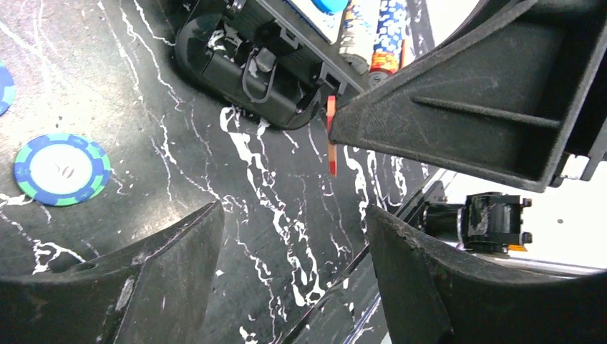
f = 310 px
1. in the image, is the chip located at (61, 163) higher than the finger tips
yes
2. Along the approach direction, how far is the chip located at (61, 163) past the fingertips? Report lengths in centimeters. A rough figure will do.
approx. 3 centimeters
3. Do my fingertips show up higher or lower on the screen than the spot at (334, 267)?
higher
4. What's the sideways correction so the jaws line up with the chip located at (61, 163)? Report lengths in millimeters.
left 128 millimeters
